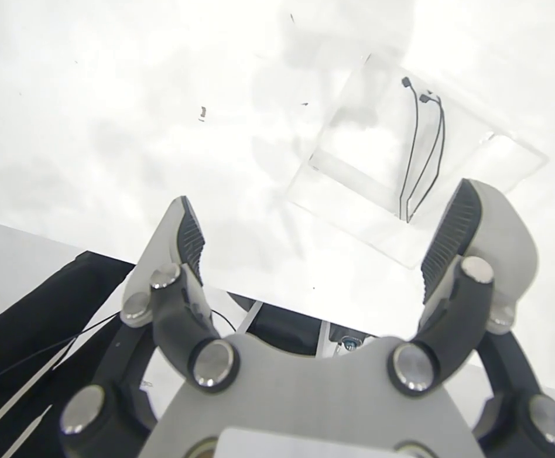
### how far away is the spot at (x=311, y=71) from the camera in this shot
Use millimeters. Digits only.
140

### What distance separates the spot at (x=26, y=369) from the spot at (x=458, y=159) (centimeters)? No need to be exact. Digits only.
87

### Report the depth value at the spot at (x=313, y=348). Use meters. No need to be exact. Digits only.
0.74

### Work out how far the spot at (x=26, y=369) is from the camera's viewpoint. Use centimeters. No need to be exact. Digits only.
67

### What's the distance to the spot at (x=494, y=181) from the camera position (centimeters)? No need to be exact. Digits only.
14

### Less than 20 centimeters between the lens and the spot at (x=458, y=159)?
Yes

